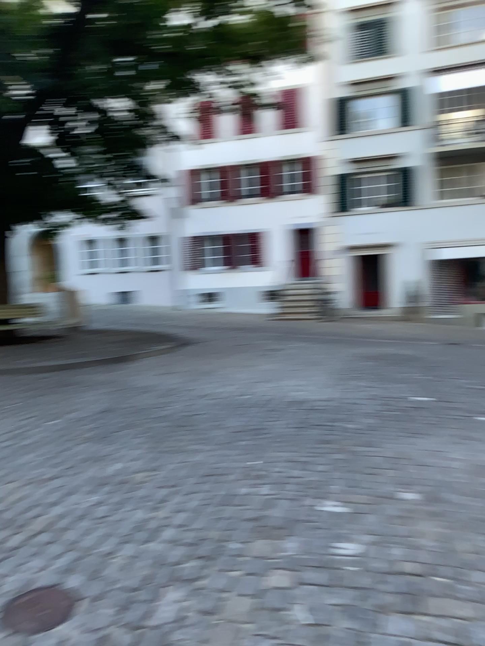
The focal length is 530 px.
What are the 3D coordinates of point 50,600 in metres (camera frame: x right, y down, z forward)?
(-0.78, 1.17, 2.20)

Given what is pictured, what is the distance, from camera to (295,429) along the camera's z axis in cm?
459

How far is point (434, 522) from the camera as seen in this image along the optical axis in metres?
2.83

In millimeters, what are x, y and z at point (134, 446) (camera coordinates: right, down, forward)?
(-841, 1023, 4184)

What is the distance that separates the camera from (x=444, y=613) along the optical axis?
2.08 meters

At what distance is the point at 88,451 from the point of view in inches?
160

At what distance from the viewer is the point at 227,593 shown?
2.23 m

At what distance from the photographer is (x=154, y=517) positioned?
2928 mm

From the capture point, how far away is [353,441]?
4.22 meters

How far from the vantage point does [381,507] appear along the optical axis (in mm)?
3016

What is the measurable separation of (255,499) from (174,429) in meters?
1.67

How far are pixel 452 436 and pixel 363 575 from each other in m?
2.33

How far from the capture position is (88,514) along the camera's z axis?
2979 mm

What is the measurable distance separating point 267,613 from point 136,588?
576 millimetres

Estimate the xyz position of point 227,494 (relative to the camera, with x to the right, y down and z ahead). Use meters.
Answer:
(-0.08, 1.08, 3.22)
